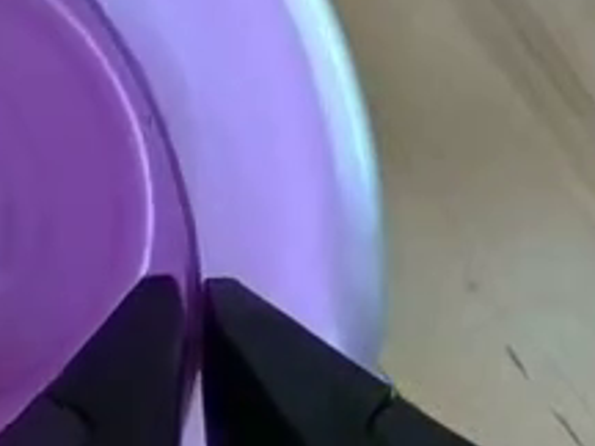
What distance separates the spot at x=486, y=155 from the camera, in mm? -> 156 millimeters
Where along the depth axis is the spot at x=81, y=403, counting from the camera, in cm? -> 7.1 centimeters
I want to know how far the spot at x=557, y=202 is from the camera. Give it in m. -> 0.159 meters
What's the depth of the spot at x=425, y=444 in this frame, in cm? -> 7.0 centimeters
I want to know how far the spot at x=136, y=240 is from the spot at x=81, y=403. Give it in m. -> 0.072 meters
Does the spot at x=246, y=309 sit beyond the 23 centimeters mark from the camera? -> No
